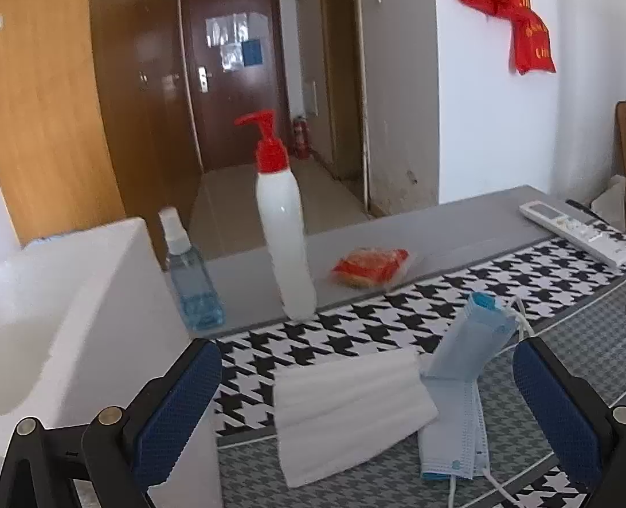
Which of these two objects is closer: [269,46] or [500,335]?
[500,335]

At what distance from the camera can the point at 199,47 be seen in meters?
3.031

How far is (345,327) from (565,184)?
73.72 inches

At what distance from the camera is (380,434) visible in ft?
0.720

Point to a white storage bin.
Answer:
(20,343)

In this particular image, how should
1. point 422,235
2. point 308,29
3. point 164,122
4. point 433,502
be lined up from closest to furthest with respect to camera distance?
point 433,502, point 422,235, point 164,122, point 308,29

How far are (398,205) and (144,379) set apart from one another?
180.7 cm

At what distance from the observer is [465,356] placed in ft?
0.742

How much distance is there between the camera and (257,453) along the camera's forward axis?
0.750 feet

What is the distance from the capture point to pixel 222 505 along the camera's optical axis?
0.623 ft

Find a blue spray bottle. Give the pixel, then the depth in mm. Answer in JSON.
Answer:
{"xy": [192, 280], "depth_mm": 338}

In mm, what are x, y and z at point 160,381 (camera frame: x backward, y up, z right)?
(-88, -35, -44)

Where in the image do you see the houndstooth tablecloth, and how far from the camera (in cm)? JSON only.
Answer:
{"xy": [624, 279], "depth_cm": 30.0}

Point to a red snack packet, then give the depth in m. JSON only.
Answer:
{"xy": [370, 266], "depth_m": 0.380}

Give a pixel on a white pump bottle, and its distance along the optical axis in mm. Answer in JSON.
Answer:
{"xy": [284, 234], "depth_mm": 304}

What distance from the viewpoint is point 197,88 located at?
3234mm

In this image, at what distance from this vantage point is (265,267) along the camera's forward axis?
0.450 metres

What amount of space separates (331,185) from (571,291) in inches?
101.96

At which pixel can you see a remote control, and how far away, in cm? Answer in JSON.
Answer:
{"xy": [576, 231], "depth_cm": 37.6}

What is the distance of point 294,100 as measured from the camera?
11.575ft

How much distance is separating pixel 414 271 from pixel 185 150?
2.843m

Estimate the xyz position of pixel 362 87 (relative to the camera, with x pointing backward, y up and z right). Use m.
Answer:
(-1.903, 0.977, 0.270)

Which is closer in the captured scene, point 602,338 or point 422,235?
point 602,338
